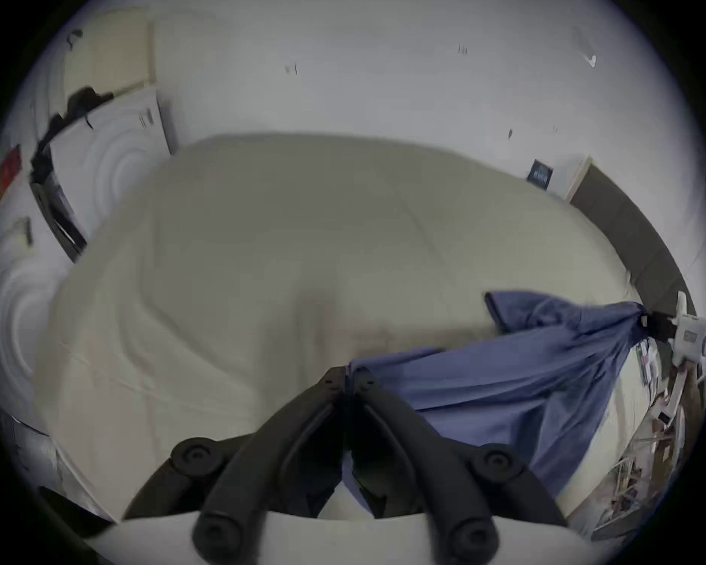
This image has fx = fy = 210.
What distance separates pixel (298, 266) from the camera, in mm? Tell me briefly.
Roughly 270 millimeters.
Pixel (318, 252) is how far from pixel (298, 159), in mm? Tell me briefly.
Roughly 365 millimeters in a straight line.
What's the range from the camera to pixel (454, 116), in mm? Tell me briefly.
Maybe 651 millimeters.
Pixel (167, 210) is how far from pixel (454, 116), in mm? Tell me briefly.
Just about 1036 millimeters.
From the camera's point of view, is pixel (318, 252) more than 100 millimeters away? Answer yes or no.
Yes.
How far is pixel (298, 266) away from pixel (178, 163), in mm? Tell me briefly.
Around 679 millimeters, point to point.
